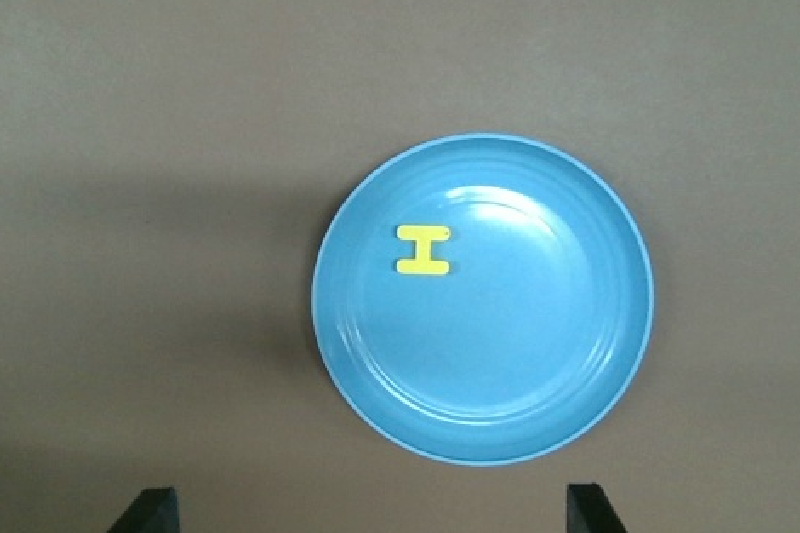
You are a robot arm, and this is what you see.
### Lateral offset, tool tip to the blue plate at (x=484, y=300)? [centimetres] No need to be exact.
5 centimetres right or so.

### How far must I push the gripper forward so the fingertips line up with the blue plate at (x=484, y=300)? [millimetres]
About 238 millimetres.

